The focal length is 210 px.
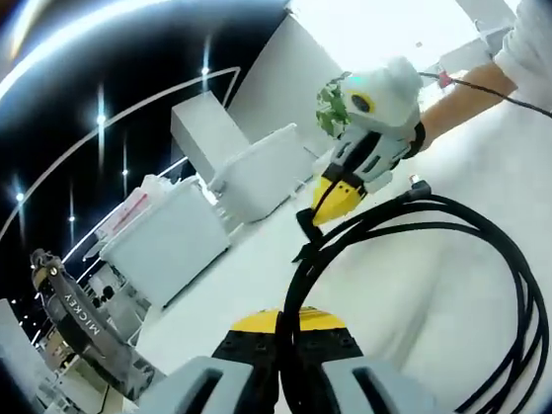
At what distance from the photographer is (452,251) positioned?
0.12m

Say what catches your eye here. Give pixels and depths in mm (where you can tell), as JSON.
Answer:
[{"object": "black data cable", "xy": [518, 292]}, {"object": "strap", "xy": [307, 229], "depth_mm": 224}, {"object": "white table", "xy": [430, 302], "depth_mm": 102}, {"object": "green plant", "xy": [331, 105], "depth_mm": 885}, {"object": "grey bottle marked MICKEY", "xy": [79, 312]}]

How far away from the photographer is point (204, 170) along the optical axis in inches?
121.13

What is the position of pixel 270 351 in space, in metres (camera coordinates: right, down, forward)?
(-0.003, 0.053, 0.063)

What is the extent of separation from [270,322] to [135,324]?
201.2 centimetres

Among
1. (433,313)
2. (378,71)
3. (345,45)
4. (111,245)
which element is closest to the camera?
(433,313)

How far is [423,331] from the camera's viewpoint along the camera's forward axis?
0.291 ft

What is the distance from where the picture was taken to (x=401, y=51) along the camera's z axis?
1.54m

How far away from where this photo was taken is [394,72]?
0.472 feet

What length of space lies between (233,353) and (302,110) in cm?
337.9

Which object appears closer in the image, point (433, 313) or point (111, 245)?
point (433, 313)

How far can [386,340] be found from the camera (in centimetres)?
10.4

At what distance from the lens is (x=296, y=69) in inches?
102.85

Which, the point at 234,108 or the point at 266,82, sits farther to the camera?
the point at 234,108

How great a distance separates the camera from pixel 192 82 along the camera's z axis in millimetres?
2608

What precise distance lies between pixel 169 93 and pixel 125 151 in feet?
4.71

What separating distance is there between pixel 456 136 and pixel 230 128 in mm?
3125

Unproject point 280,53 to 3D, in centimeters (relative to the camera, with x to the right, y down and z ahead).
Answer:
(3.7, -236.5, 259.3)
